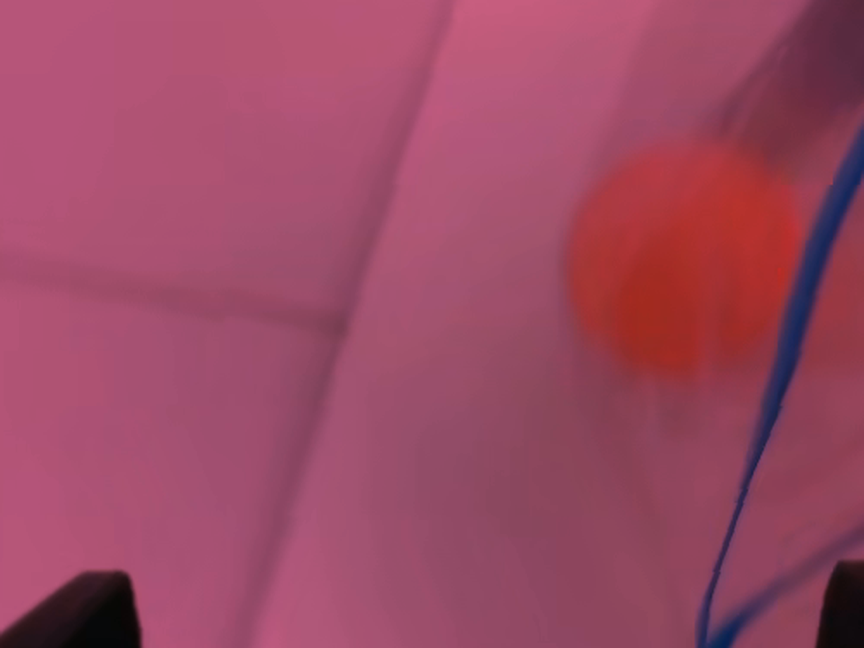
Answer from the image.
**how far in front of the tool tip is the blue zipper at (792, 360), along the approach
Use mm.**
Around 216 mm

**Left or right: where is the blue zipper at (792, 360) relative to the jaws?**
Right

